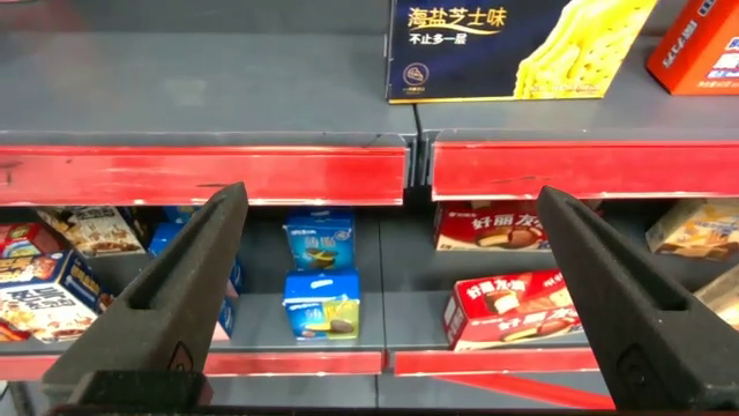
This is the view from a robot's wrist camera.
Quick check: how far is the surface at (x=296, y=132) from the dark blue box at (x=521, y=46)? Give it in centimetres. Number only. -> 15.2
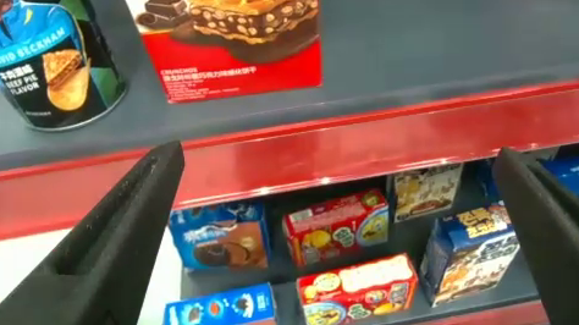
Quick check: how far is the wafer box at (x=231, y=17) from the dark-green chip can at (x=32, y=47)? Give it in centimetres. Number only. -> 10.0
